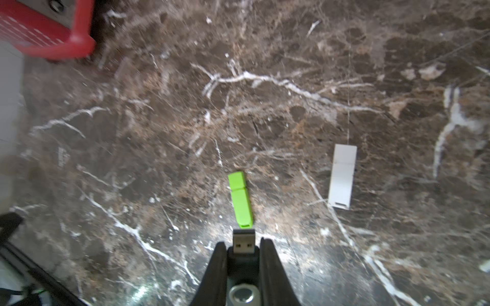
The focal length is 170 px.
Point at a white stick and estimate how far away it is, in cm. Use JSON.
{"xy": [342, 176], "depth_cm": 16.1}
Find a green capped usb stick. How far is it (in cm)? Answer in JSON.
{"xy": [240, 199], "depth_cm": 19.7}
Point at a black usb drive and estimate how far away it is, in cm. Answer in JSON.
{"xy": [244, 255], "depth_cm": 8.5}
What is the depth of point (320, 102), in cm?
17.7
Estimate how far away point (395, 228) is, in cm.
15.2
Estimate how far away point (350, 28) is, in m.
0.168
